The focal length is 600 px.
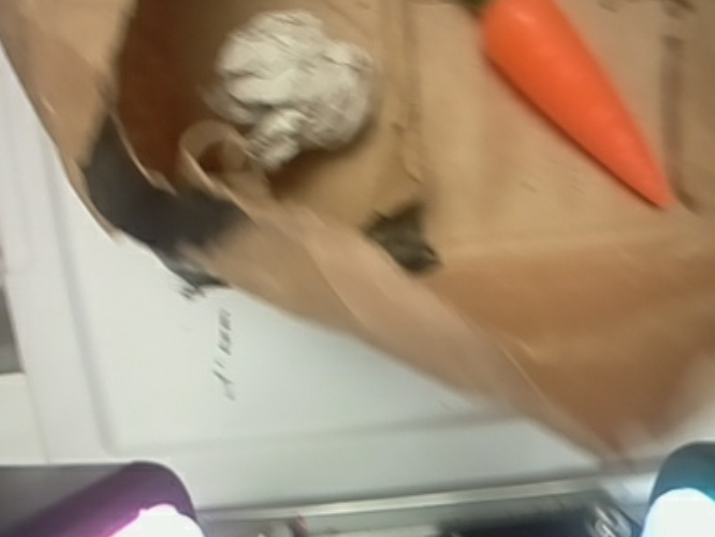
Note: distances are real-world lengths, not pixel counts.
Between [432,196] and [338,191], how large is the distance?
0.117 feet

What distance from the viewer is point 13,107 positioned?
0.256 m

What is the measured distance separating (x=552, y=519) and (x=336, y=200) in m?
0.154

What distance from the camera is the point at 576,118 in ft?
0.686

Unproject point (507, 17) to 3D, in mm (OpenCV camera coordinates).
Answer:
(52, -89, 208)

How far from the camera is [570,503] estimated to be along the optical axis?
0.757 ft

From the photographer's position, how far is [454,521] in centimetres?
23.9

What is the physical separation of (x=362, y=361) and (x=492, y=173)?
0.292 feet

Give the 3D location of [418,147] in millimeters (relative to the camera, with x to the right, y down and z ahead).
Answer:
(22, -45, 225)

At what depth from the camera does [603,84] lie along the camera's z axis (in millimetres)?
207

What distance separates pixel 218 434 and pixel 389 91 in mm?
154

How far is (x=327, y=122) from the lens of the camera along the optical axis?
212 mm

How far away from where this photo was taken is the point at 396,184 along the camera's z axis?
226 millimetres

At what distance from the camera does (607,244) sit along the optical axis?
21.2cm

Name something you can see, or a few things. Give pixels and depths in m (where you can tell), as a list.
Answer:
- wad (294, 84)
- whole carrot (568, 66): 0.206 m
- bag (394, 285)
